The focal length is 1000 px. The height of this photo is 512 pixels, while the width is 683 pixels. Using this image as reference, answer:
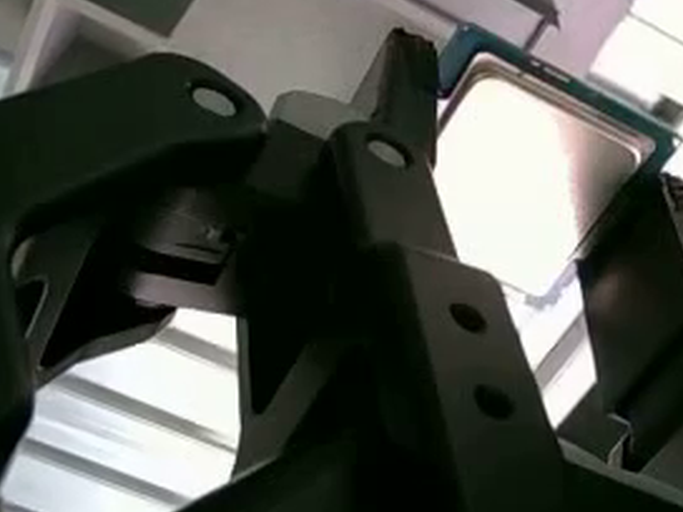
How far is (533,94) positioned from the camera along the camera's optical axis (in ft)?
0.457

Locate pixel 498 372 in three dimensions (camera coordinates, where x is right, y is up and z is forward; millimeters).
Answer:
(13, -10, 83)

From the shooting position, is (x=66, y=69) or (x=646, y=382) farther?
(x=66, y=69)

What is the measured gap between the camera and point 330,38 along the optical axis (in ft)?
0.939

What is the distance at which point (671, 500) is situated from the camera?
3.38 inches

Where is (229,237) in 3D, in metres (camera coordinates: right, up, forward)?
(-0.012, 0.002, 0.115)

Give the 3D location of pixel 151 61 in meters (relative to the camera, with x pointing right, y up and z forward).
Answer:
(-0.021, 0.022, 0.112)

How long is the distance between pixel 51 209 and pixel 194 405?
0.305m

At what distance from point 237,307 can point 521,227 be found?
0.185 feet

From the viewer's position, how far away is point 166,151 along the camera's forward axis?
0.101 meters

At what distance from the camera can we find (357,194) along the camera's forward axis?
102mm

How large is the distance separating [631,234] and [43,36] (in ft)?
0.554

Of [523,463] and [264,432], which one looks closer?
[523,463]

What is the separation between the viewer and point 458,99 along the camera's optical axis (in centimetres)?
13.9

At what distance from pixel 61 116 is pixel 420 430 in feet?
0.155

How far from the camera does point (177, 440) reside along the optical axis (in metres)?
0.397

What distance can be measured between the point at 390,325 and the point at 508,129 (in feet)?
0.215

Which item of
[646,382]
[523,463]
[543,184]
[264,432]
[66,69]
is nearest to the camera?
[523,463]

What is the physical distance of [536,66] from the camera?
13.6cm

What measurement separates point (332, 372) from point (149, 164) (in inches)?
1.07

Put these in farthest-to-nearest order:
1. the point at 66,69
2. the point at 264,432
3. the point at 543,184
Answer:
the point at 66,69, the point at 543,184, the point at 264,432

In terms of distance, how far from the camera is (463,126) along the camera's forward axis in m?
0.142

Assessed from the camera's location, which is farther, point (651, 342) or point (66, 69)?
point (66, 69)
